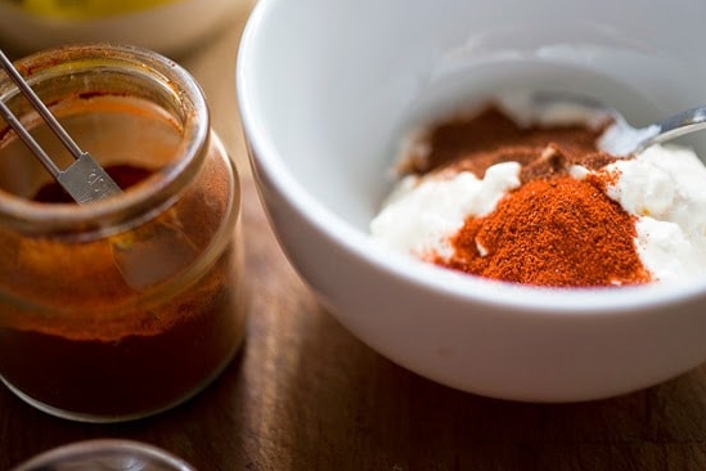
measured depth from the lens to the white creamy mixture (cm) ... 33.5
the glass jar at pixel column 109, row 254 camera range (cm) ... 31.9
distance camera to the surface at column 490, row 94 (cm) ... 39.4
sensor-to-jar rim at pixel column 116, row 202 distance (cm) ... 31.1
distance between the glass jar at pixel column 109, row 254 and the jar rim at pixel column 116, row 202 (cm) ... 1.4
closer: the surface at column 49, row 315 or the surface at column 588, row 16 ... surface at column 49, row 315
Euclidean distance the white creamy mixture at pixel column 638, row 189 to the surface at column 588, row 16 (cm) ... 6.4
